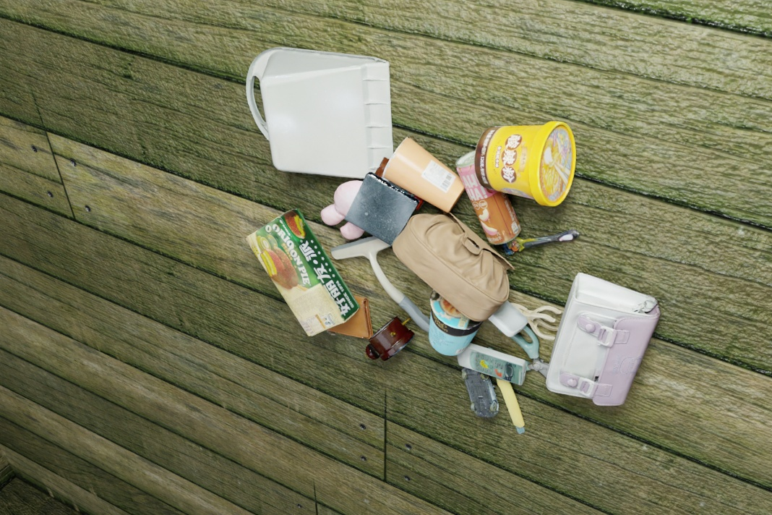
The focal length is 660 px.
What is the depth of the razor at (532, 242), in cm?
108.0
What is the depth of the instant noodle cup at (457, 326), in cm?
120.8
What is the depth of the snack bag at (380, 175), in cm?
112.8
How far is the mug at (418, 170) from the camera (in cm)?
107.4
